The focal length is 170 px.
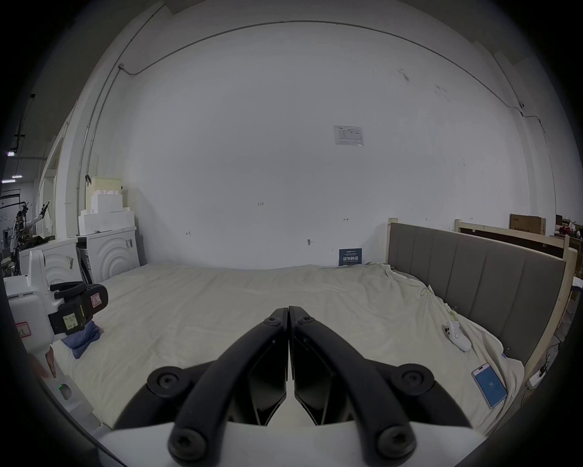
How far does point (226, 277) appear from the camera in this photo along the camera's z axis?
1010 mm

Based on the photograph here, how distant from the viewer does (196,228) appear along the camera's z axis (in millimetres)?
1238

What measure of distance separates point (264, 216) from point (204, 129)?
0.905m

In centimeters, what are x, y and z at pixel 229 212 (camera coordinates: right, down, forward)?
(-45.5, -16.0, 120.9)

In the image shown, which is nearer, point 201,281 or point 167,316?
point 167,316

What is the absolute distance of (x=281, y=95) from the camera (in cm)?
106.3

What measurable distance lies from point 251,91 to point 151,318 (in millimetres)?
1614

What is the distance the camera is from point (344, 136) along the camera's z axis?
1.098 m

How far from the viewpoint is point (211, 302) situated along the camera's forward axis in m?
0.680

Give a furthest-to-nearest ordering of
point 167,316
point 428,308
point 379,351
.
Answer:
1. point 167,316
2. point 428,308
3. point 379,351

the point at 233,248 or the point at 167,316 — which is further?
the point at 233,248

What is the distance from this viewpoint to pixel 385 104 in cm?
102.0

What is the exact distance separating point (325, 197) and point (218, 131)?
0.988m

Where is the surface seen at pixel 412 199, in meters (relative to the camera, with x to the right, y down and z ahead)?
(0.950, -0.269, 1.128)

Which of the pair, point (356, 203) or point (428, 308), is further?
point (356, 203)

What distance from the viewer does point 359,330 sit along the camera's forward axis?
479 mm

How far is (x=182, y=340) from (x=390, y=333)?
66.5 cm

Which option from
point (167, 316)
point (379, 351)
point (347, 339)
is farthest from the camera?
point (167, 316)

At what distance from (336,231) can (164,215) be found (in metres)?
1.431

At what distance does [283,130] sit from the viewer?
3.653ft

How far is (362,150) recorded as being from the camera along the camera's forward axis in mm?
1105

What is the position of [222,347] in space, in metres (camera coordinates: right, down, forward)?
(-0.208, 0.341, 0.419)

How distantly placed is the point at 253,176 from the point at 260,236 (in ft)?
1.428
